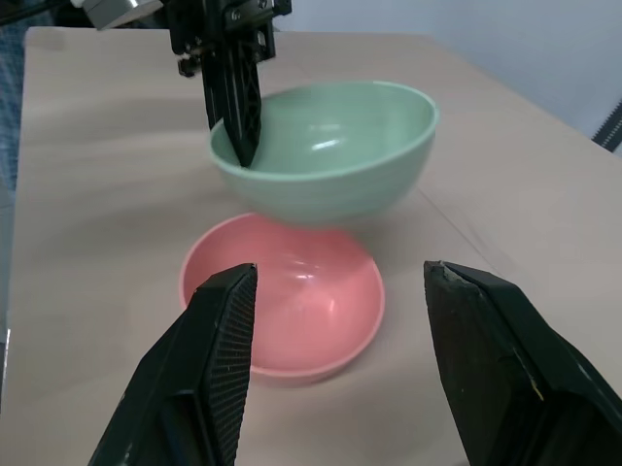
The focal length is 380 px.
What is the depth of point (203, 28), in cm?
20.6
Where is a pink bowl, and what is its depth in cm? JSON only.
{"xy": [321, 290], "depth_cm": 29.6}
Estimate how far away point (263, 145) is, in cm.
27.0
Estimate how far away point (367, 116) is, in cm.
27.6
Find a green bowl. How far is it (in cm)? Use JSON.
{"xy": [344, 148], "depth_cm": 28.1}
